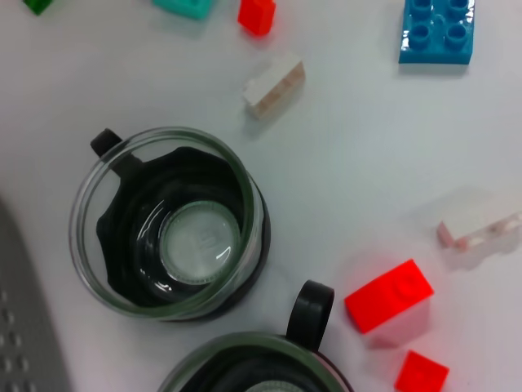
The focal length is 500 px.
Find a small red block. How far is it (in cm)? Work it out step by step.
Position in the image: (403, 286)
Edge pixels: (352, 316), (422, 276)
Span in pixels = √((422 − 352)² + (316 − 276)²) = 81 px
Real span ≈ 3.2 cm
Distance = focal length × real span / span in pixels = 500 × 3.2 / 81 = 19.8 cm
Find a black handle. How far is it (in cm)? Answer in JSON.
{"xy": [312, 306], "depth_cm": 17.5}
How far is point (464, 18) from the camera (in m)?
0.231
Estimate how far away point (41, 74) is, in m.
0.287
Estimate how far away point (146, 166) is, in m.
0.219
